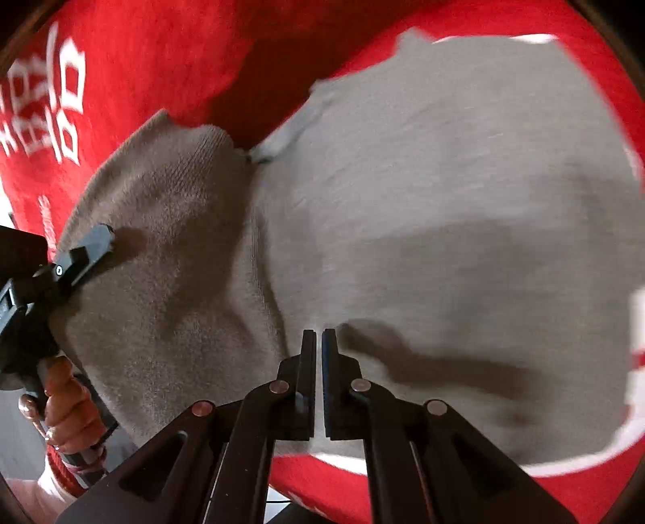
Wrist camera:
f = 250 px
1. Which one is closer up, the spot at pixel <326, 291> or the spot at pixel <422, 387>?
spot at pixel <422, 387>
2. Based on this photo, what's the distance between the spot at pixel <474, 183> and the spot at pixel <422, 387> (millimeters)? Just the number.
109
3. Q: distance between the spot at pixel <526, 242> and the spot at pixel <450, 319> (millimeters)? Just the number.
54
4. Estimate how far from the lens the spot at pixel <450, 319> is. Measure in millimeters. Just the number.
108
